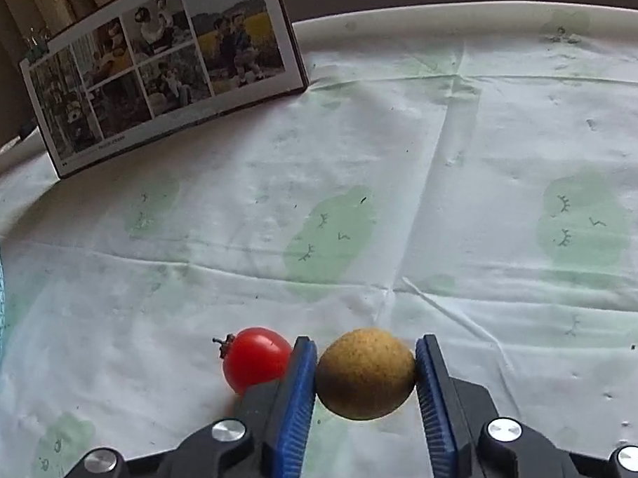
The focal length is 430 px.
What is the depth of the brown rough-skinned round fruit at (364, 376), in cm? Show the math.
Physical span ≈ 2.7 cm
Opposite edges: (330, 410), (400, 341)
Span in the image = sqrt((400 - 330)^2 + (410 - 341)^2) = 98 px
Distance = focal length * physical span / span in the image = 430 * 2.7 / 98 = 11.8 cm
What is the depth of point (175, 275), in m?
0.224
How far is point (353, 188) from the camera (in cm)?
23.8
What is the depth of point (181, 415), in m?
0.164
